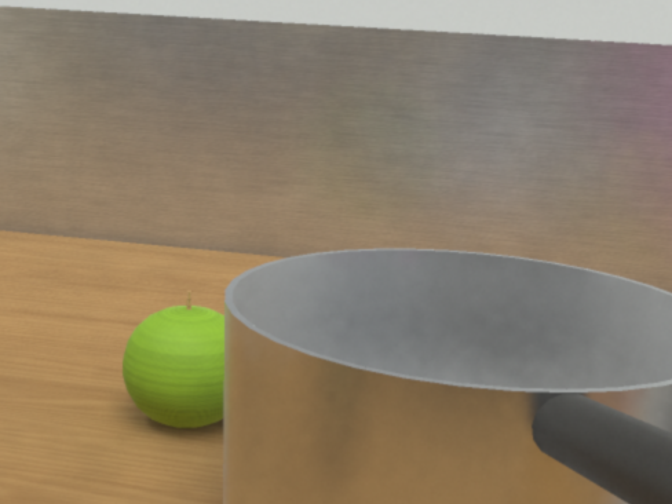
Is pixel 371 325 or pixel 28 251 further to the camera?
pixel 28 251

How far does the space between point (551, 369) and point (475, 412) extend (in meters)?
0.194

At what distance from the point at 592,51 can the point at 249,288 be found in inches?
22.09

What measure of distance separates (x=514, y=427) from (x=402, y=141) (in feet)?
2.114

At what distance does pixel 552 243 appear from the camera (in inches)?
37.54

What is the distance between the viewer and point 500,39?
924 millimetres

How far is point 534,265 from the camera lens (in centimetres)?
51.0

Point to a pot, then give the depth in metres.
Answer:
[470, 484], 0.335 metres

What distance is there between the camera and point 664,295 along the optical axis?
1.518 feet

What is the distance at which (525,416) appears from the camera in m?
0.328

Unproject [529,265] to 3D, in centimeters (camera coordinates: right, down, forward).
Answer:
(9.4, 0.6, 51.1)

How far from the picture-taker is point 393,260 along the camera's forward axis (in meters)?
0.515

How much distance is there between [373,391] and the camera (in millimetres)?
337

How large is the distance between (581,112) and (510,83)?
6.7cm

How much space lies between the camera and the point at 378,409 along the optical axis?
33.7cm

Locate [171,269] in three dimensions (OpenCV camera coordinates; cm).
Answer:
(-14.5, 1.5, 91.8)
